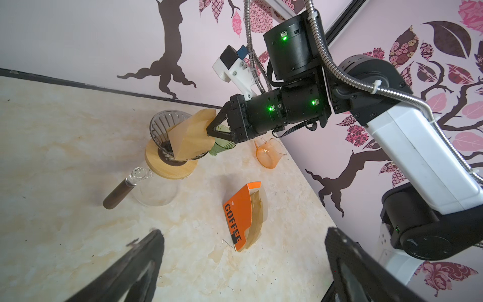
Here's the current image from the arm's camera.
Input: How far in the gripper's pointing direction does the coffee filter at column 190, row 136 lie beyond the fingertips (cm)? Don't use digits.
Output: Twenty-two centimetres
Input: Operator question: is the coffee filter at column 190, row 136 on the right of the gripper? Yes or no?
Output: No
